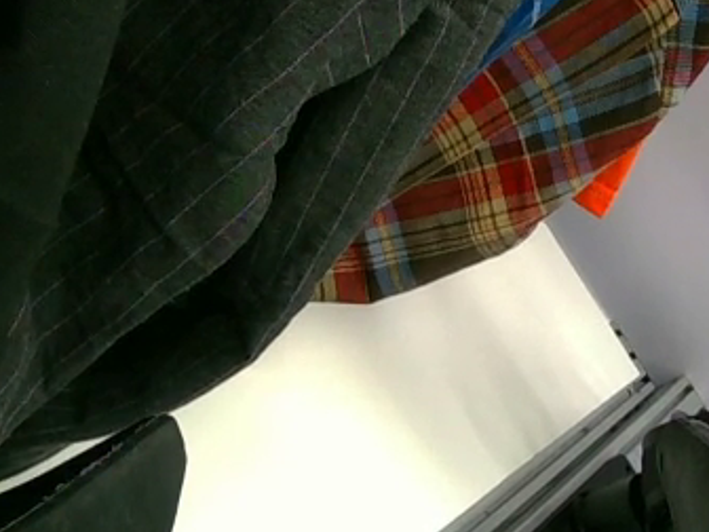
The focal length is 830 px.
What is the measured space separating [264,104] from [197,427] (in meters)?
0.321

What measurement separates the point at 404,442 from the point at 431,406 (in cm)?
4.8

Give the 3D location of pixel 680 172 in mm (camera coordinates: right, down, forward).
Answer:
(349, -101, 859)

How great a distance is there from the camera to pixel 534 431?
691 millimetres

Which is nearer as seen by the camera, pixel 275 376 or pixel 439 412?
pixel 275 376

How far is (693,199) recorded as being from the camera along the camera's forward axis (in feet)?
2.807

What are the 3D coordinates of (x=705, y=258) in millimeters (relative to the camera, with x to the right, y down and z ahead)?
(380, -8, 859)

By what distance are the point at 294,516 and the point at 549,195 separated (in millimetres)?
253

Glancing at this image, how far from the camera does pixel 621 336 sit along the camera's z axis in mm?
886

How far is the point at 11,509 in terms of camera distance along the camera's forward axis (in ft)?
0.312

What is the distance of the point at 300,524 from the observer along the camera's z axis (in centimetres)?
50.5

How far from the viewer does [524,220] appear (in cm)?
41.9

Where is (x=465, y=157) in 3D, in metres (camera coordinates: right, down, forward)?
(0.056, -0.054, 0.411)

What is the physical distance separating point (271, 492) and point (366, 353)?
14.5 cm

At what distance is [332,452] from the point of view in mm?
548

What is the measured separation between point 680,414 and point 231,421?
0.557m

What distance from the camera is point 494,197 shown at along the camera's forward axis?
0.416 m

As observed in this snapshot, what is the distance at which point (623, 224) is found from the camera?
912 mm

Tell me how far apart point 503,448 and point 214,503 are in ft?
0.881
